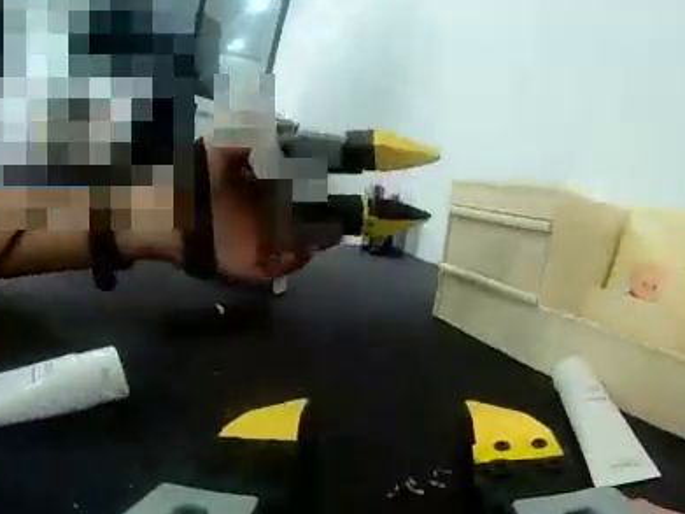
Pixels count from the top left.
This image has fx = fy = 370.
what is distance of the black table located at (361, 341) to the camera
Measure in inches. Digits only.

12.0

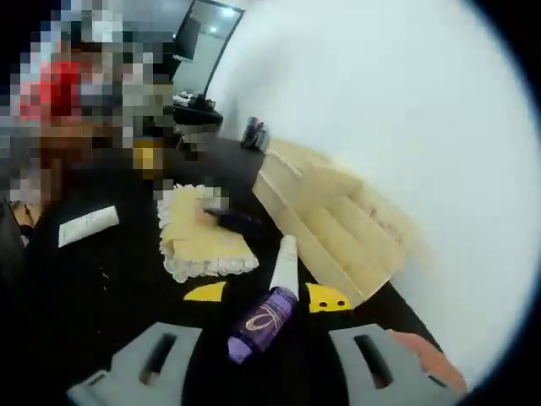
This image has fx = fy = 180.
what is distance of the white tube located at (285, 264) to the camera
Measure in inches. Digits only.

10.1

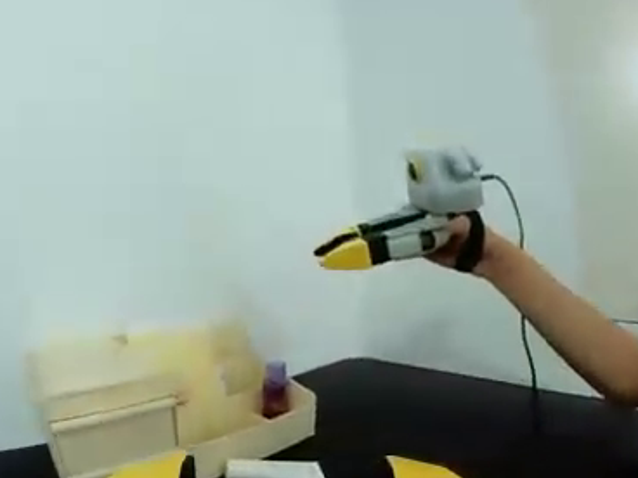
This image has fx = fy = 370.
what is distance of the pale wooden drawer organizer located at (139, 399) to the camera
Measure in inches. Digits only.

11.4

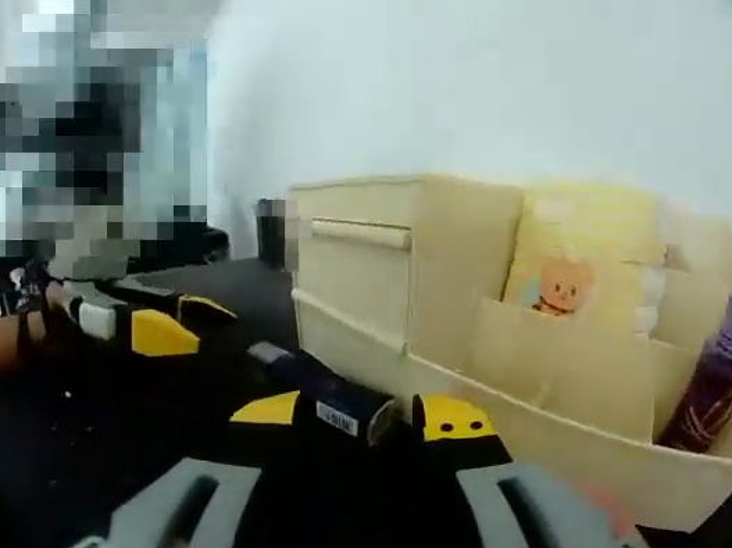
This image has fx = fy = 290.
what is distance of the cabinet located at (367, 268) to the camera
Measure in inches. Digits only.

6.6

